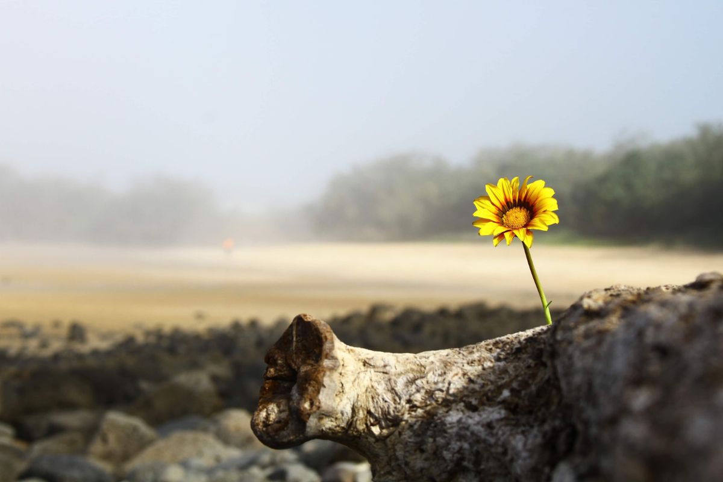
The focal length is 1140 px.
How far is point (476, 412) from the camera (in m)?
0.872
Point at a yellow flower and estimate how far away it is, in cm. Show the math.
Location: (516, 210)
Opposite edges: (473, 223), (557, 202)
Span in pixels = √((557 - 473)² + (223 - 202)²) = 87 px
Actual span ≈ 7.4 cm
Depth = focal length × actual span / span in pixels = 1140 × 7.4 / 87 = 97.0 cm
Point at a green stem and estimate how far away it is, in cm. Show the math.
Location: (538, 285)
Opposite edges: (523, 243), (550, 323)
Span in pixels = √((550 - 523)² + (323 - 243)²) = 84 px
Actual span ≈ 7.5 cm
Depth = focal length × actual span / span in pixels = 1140 × 7.5 / 84 = 101.8 cm
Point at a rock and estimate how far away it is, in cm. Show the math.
Location: (184, 450)
Opposite edges: (126, 463), (239, 450)
Span in pixels = √((239 - 126)² + (463 - 450)²) = 114 px
Actual span ≈ 23.4 cm
Depth = focal length × actual span / span in pixels = 1140 × 23.4 / 114 = 234.0 cm
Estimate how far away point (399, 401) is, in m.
0.900
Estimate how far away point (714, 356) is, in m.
0.681
